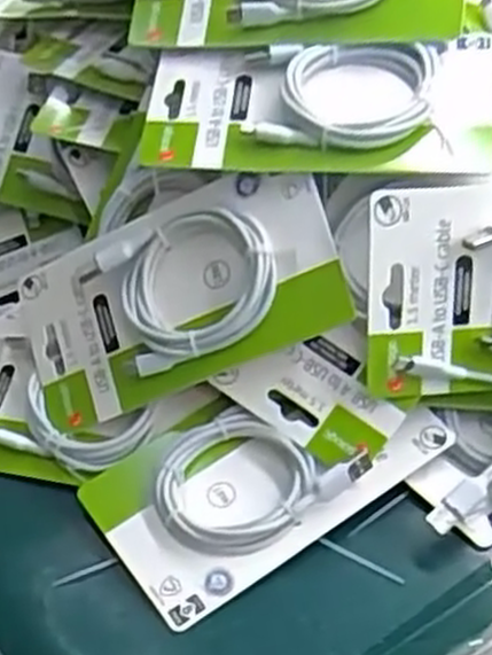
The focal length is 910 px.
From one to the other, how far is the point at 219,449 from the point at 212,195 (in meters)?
0.14

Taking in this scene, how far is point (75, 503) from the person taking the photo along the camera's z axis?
1.575 feet

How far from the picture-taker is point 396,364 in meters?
0.46

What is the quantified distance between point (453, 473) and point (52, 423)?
0.22 m

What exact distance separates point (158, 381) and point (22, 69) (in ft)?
0.81

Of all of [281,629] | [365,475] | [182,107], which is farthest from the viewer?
[182,107]

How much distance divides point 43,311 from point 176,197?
0.10 meters

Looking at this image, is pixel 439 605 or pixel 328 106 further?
pixel 328 106

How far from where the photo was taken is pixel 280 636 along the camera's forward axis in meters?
0.42

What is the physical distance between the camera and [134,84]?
569 mm

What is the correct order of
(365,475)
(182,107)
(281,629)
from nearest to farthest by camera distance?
1. (281,629)
2. (365,475)
3. (182,107)

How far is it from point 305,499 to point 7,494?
0.17 metres

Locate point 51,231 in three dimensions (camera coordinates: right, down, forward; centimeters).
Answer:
(-12.6, -6.0, 60.2)

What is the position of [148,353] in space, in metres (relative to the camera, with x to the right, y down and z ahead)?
(-0.052, 0.015, 0.487)

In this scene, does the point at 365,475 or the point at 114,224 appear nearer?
the point at 365,475

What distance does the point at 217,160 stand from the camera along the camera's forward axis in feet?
1.64

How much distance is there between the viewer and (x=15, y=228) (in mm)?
603

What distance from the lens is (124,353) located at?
498 millimetres

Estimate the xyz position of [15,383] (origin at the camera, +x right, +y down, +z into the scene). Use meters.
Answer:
(-0.136, 0.033, 0.533)

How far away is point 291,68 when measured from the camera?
20.00 inches

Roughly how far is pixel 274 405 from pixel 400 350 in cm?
7.1

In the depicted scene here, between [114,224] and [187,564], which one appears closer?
[187,564]

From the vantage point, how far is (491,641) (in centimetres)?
41.6
